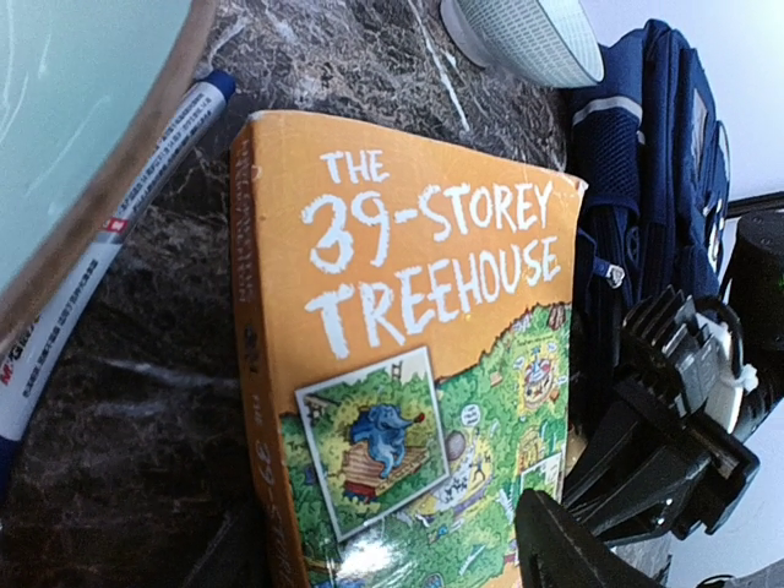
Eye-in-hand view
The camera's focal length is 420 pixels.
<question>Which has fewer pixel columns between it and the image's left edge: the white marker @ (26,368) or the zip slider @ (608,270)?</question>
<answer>The white marker.</answer>
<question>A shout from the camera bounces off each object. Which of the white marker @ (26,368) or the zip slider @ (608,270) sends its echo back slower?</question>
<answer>The zip slider.</answer>
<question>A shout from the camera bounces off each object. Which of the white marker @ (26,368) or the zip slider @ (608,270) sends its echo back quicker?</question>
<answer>The white marker.</answer>
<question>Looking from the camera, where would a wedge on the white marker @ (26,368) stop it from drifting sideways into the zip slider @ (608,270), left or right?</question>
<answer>Right.</answer>
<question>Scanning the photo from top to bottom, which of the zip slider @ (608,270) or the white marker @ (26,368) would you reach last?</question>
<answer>The white marker.</answer>
